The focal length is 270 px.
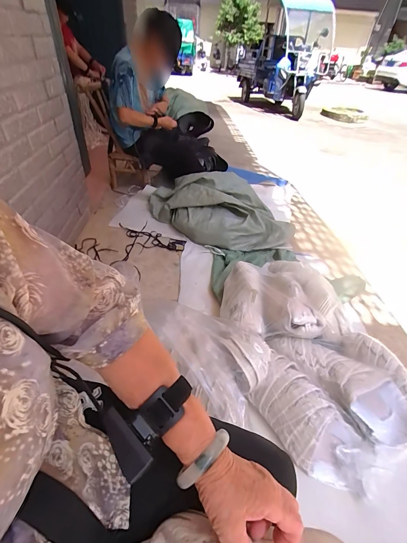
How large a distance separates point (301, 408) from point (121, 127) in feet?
5.652

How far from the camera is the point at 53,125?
112.7 centimetres

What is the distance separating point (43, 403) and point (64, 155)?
4.285ft

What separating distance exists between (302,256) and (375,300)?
0.406 metres

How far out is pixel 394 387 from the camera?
76.0 cm

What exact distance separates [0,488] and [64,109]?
1.478 m

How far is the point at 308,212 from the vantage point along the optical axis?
6.353ft

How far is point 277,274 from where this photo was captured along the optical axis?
102.3 centimetres

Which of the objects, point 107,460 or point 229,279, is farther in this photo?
point 229,279

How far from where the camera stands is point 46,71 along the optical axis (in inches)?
41.88

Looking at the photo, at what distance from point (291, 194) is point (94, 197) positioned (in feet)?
4.765

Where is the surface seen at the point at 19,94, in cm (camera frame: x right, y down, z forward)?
(-62.3, -60.0, 91.7)

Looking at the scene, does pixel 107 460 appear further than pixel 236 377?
No

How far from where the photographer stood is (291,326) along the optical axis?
0.864 metres

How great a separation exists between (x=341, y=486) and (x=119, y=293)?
79.5 cm

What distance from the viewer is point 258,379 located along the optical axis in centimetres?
71.2

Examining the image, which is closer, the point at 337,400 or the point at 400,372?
the point at 337,400

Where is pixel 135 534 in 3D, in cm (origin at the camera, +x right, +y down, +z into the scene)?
(-7.6, 29.5, 30.3)

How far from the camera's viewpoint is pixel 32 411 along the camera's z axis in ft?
0.636

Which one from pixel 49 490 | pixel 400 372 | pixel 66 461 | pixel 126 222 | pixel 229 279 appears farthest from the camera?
pixel 126 222

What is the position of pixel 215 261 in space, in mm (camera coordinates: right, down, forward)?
(58, -50, 1366)

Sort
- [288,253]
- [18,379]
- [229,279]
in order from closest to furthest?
[18,379] → [229,279] → [288,253]

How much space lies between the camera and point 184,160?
1.615m
